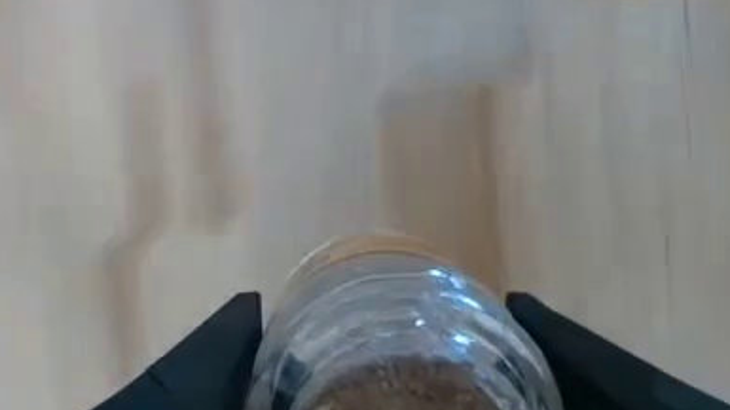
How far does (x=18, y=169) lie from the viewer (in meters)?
0.177

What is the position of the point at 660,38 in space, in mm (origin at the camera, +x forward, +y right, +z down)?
(177, 82, -46)

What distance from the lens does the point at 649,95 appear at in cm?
17.8

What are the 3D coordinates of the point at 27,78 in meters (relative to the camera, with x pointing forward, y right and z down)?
(0.176, -0.100, -0.037)

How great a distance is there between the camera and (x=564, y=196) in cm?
17.8

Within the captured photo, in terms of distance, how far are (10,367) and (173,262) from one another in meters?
0.060

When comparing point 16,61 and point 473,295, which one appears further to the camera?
point 16,61

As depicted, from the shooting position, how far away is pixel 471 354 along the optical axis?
0.069 metres

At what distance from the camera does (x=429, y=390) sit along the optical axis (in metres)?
0.067

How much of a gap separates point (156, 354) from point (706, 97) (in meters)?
0.174

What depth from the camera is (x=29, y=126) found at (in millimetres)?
176

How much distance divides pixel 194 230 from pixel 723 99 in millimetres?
155

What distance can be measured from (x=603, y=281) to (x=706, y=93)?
0.060 m

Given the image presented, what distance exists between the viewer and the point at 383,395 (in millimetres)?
67

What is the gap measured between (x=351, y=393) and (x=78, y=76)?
0.149 metres

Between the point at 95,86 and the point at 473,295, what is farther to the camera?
the point at 95,86

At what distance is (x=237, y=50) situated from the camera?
0.579ft

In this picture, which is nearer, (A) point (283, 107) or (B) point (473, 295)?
(B) point (473, 295)

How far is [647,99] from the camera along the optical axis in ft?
0.583

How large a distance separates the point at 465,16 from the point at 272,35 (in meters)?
0.055

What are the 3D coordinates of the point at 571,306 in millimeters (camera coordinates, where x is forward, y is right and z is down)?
(179, 59, 29)
